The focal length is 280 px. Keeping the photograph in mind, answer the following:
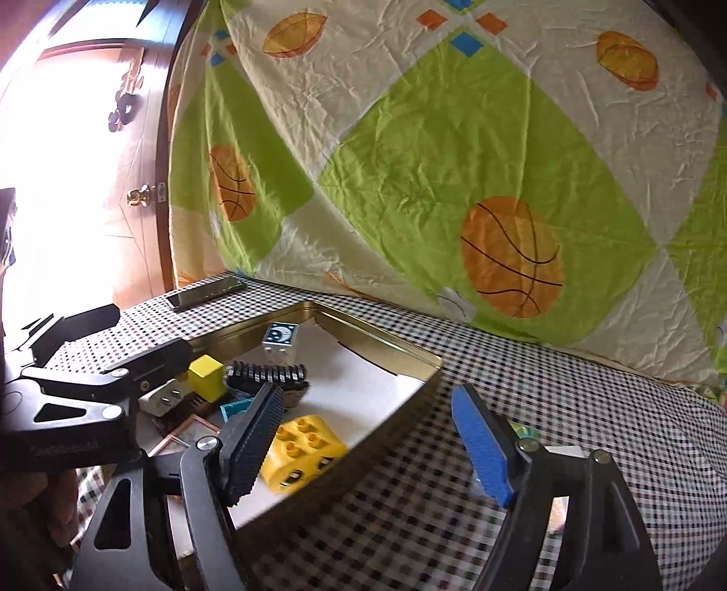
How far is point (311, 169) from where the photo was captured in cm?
40.7

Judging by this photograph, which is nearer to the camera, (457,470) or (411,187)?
(457,470)

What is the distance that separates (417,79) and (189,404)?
1.533 ft

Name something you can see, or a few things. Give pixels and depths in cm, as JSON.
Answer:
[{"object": "yellow brick", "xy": [301, 454], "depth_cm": 15.6}]

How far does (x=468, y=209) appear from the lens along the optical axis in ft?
1.083

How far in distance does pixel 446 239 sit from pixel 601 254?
22.5 centimetres

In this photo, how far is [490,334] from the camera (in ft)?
1.343

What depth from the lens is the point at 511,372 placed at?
0.320 m

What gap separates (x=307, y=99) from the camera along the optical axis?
34.5 cm

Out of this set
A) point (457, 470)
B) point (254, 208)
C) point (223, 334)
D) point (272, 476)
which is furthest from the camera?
point (254, 208)

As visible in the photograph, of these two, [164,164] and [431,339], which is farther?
[164,164]

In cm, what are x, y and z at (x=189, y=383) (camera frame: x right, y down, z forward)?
(-16.4, 6.5, 21.5)

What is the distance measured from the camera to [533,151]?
0.864ft

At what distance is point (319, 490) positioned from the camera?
138 mm

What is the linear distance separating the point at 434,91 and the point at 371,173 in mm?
154

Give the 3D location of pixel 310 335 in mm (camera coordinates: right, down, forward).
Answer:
(-71, 28, 344)

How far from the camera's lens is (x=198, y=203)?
0.539 meters

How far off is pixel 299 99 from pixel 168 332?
42.1 cm
